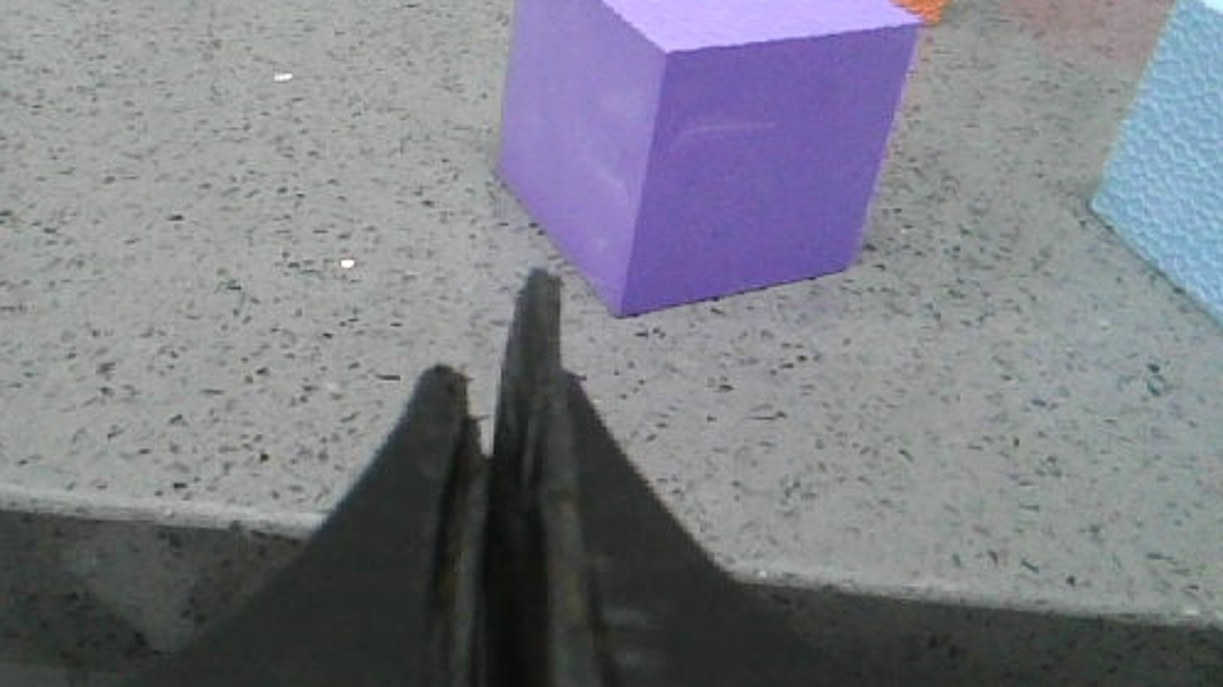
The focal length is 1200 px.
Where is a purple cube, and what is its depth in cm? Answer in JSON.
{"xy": [706, 116], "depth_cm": 22.1}
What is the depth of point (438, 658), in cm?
7.3
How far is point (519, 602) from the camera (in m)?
0.094
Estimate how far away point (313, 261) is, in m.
0.245
